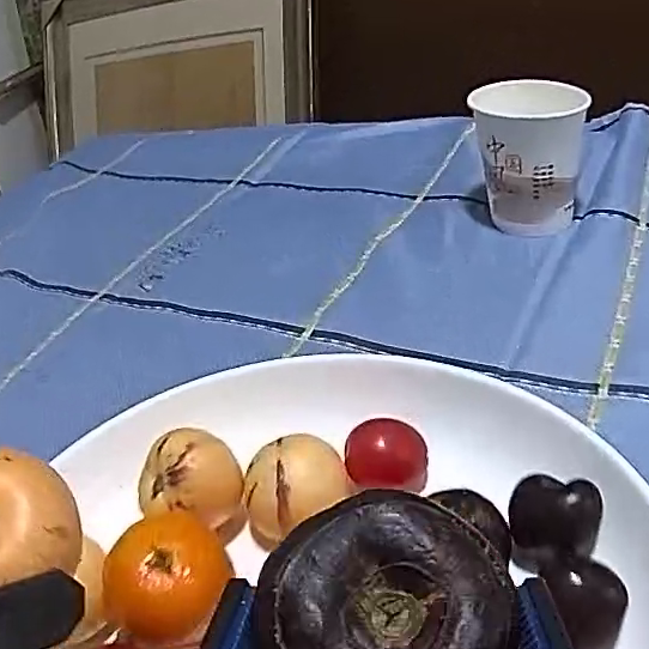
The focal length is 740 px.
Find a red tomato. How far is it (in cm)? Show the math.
Position in the image: (387, 453)
Edges: (345, 451), (428, 456)
Span in the image = sqrt((428 - 345)^2 + (456 - 451)^2) = 83 px
Real span: about 3.1 cm
Depth = focal length * real span / span in the image = 740 * 3.1 / 83 = 27.6 cm
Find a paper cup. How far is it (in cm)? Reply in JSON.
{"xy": [527, 123], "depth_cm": 39.0}
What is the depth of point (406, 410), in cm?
29.6
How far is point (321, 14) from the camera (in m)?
1.216
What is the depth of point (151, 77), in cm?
131.8
